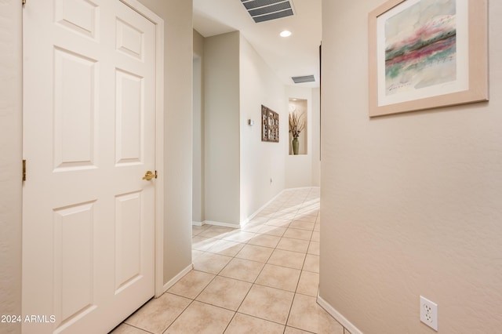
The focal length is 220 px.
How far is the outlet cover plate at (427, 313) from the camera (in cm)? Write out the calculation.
Edges: (420, 296), (436, 331)
Real size ≈ 17.4 cm
Apparent size = √((436 - 420)² + (331 - 296)²) = 38 px
Depth = focal length · real size / apparent size = 220 · 17.4 / 38 = 100.7 cm
